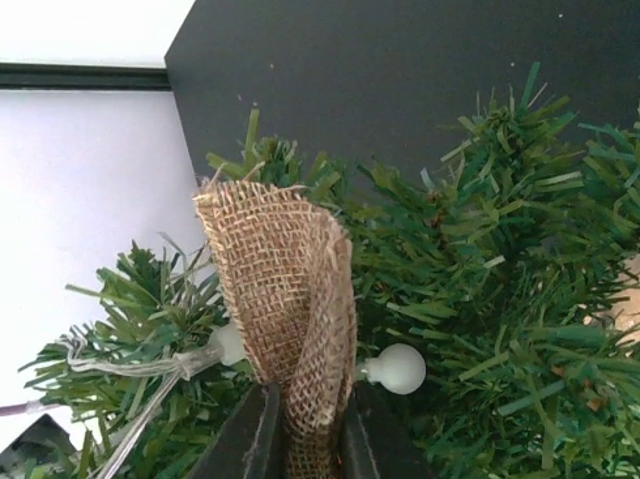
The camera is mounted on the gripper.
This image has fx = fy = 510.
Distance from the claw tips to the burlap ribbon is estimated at 0.032 m.
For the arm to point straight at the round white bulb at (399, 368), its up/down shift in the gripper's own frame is 0.035 m down.
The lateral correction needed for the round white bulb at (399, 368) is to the right.
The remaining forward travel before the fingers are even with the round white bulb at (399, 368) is 0.052 m.
